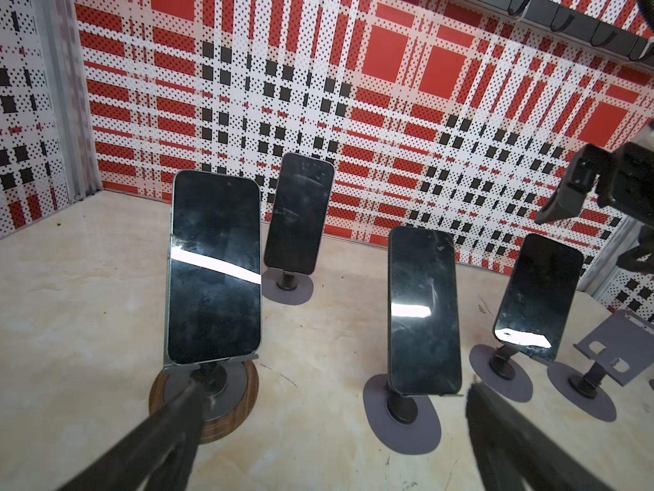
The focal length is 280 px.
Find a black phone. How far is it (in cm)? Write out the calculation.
Pixel: (529, 324)
Edges: (521, 351), (557, 241)
Span in pixels = √((557 - 521)² + (351 - 241)²) = 116 px
Actual span ≈ 14.4 cm
Depth = focal length · actual span / span in pixels = 280 · 14.4 / 116 = 34.8 cm
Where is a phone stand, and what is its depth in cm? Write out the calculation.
Pixel: (625, 345)
Edges: (574, 403), (640, 318)
Span in pixels = √((640 - 574)² + (403 - 318)²) = 108 px
Actual span ≈ 13.4 cm
Depth = focal length · actual span / span in pixels = 280 · 13.4 / 108 = 34.7 cm
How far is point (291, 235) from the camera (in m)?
0.369
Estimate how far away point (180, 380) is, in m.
0.255
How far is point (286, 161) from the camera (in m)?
0.357
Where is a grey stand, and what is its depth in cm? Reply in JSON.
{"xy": [390, 410], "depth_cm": 29.0}
